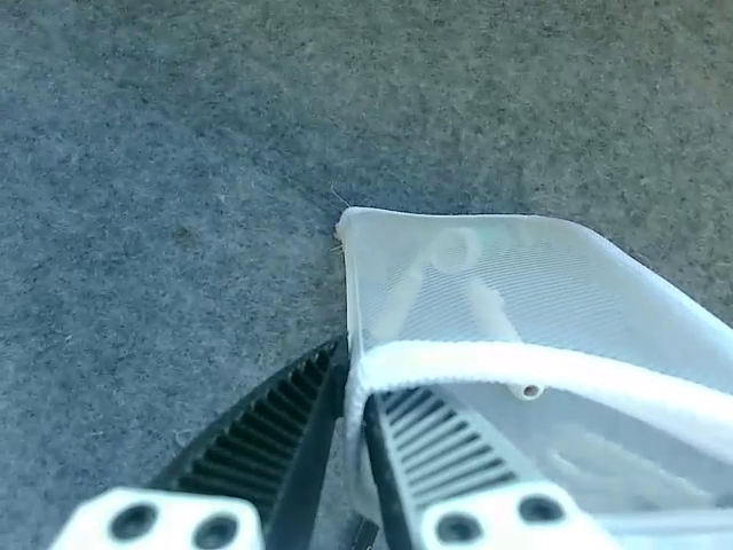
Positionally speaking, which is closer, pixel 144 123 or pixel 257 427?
pixel 257 427

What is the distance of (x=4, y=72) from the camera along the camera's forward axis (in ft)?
0.98

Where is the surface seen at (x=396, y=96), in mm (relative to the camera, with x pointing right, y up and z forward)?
(19, 108, 319)

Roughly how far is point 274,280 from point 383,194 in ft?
0.27

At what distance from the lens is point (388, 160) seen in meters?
0.31

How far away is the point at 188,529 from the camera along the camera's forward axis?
7.1cm

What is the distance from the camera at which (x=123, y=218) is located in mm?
287

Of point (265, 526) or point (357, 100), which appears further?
point (357, 100)

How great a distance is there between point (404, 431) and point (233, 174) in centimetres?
23.3

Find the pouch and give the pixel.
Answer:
(538, 275)

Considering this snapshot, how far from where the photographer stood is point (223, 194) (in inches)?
11.60

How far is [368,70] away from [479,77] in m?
0.07

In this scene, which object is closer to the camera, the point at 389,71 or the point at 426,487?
the point at 426,487

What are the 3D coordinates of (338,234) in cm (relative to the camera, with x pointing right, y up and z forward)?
(-1.5, 2.2, 29.3)

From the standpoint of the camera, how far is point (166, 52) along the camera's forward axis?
1.017 ft

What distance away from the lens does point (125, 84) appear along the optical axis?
304 mm

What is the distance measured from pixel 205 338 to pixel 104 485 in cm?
8.5

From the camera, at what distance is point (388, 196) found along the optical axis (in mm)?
304
